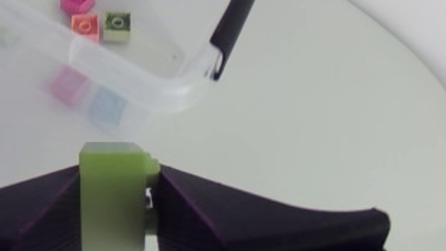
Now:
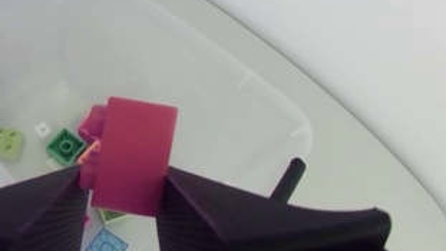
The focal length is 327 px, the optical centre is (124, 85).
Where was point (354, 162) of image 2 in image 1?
[324, 17]
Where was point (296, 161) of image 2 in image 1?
out of view
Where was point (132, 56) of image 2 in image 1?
out of view
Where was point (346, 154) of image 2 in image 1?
[314, 10]
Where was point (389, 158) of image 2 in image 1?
[357, 15]
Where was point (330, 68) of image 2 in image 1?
out of view
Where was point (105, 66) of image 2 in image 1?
out of view
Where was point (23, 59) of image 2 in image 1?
out of view
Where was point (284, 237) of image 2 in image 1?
on the gripper
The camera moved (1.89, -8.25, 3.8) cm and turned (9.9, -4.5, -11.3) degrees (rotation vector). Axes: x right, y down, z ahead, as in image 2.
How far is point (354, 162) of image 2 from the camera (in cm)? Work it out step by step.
Match in image 1: (324, 17)
Lens distortion: too large to triangulate
Depth: about 39.7 cm
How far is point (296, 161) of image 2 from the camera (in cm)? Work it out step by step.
Match in image 1: out of view, so can't triangulate
Depth: about 18.5 cm
